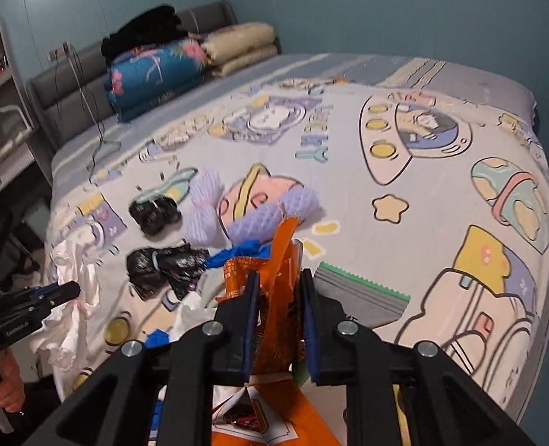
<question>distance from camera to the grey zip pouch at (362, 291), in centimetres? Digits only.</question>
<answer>11.9</answer>
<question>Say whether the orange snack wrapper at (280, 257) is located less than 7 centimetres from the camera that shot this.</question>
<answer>No</answer>
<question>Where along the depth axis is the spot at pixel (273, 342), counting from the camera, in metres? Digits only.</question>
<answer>0.109</answer>
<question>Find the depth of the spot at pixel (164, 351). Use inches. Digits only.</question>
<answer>2.8</answer>
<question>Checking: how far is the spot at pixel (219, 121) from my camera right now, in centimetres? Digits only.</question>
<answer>71.2</answer>
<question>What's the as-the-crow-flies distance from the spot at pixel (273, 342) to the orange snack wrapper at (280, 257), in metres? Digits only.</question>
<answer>0.039</answer>
